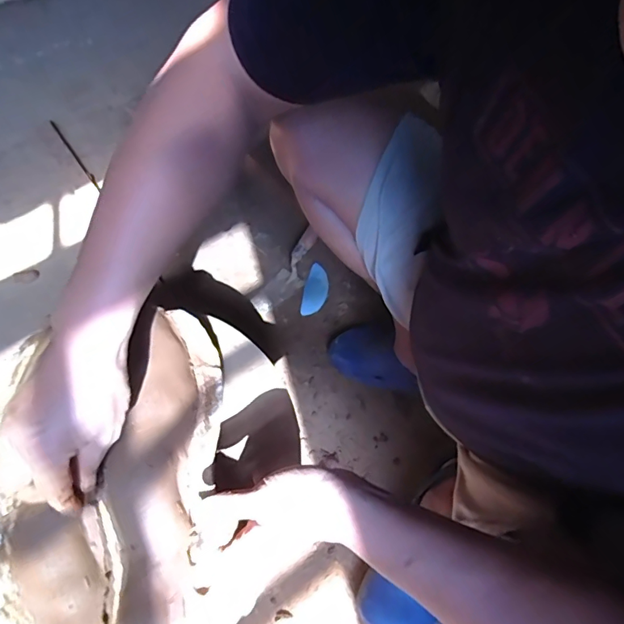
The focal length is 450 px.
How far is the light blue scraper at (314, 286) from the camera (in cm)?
94.1
